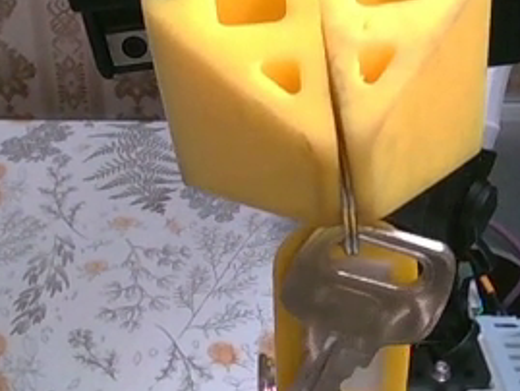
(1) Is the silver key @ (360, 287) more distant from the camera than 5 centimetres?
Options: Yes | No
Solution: Yes
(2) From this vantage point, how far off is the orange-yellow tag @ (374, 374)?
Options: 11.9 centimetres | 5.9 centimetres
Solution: 11.9 centimetres
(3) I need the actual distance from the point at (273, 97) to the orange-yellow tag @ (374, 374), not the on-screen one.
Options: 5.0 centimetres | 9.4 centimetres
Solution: 5.0 centimetres
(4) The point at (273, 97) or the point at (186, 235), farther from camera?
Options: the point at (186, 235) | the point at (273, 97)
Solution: the point at (186, 235)
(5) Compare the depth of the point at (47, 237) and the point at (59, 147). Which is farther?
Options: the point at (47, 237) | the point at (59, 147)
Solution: the point at (59, 147)
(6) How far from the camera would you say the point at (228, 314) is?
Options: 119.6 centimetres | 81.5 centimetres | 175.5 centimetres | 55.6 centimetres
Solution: 55.6 centimetres
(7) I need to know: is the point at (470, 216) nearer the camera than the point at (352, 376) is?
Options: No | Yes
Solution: No
